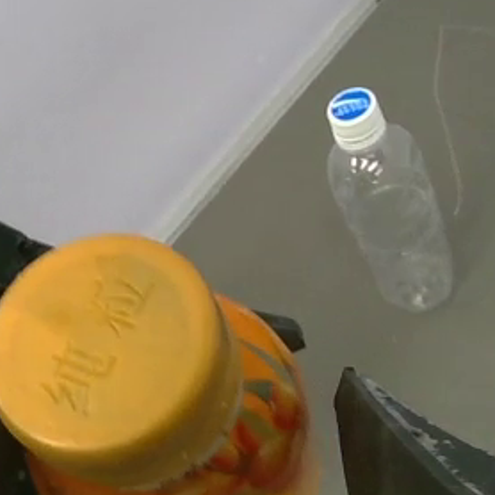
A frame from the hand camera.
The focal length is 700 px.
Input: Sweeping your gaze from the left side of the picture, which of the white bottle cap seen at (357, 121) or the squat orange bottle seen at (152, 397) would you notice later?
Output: the white bottle cap
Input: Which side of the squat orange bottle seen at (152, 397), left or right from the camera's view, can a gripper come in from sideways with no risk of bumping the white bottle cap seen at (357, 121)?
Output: left
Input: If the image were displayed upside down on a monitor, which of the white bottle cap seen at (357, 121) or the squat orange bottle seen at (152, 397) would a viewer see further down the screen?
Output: the white bottle cap
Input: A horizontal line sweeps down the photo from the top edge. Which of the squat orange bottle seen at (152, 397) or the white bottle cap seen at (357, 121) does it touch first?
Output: the white bottle cap
